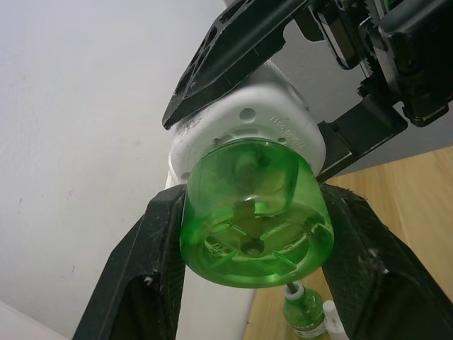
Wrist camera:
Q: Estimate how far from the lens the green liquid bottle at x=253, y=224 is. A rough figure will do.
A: Approx. 7 cm.
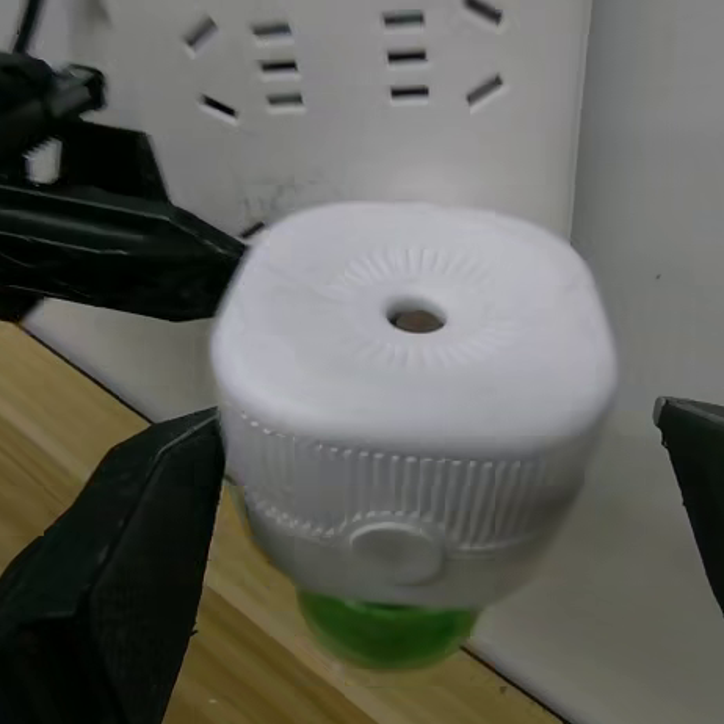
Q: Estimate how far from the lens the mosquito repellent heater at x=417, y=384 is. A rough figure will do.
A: Approx. 8 cm.
